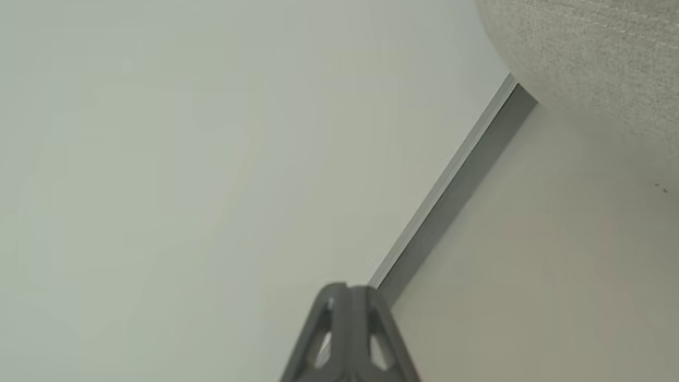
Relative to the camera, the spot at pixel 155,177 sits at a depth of 75.6 cm.
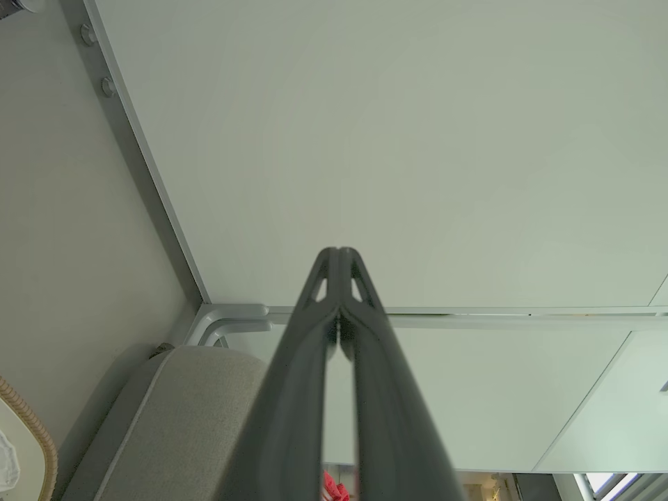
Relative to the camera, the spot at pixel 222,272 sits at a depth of 88.2 cm.
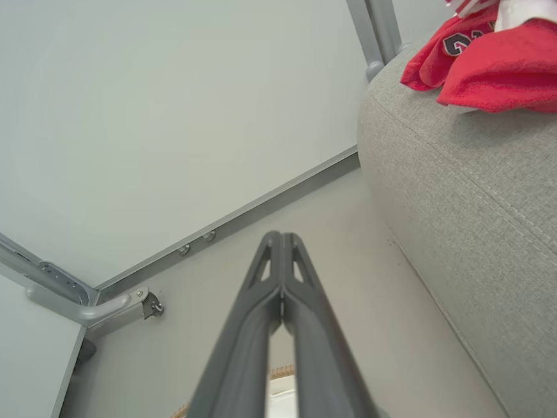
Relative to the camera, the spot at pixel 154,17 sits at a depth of 60.0 cm.
